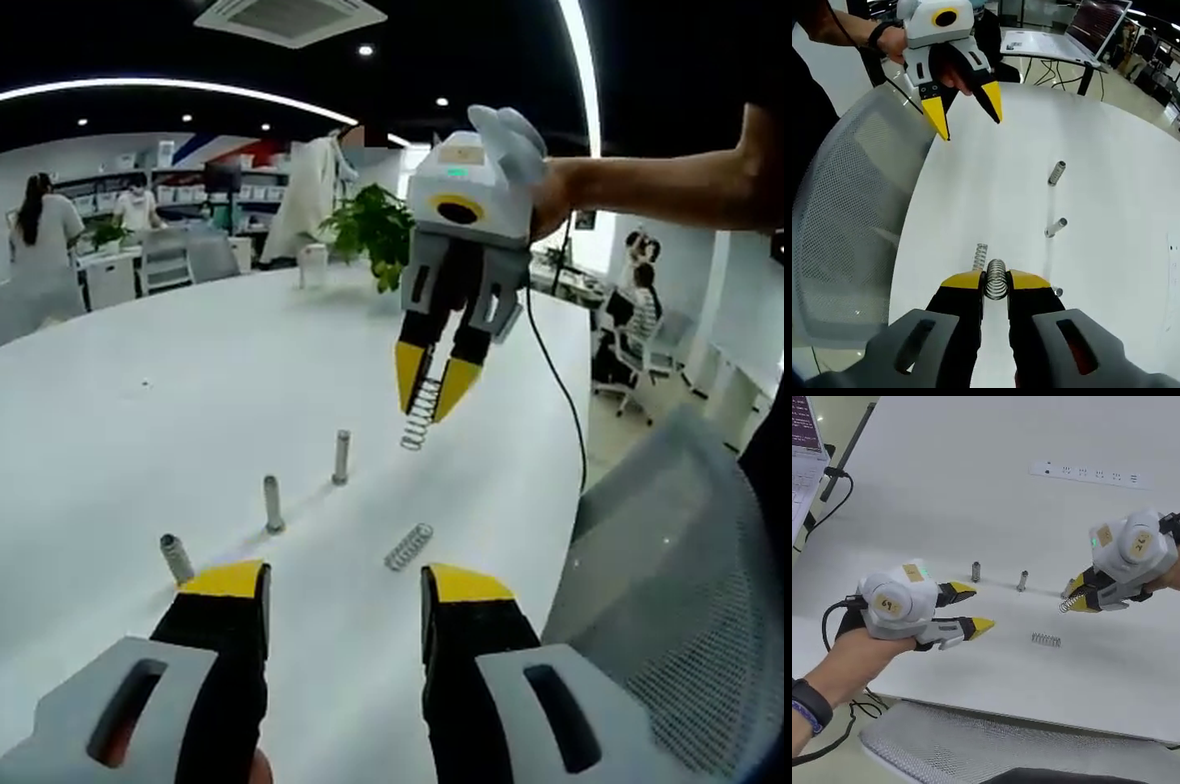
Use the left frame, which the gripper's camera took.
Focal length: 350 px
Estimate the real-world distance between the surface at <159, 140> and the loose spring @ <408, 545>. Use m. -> 6.197 meters
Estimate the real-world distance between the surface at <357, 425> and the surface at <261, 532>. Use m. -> 0.192 meters
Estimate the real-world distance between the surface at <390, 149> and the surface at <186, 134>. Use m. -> 3.412 meters
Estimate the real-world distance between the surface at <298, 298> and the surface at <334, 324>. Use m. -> 0.258 meters
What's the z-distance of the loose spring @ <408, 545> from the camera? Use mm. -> 273 millimeters
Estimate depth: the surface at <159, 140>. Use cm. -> 350.0 centimeters
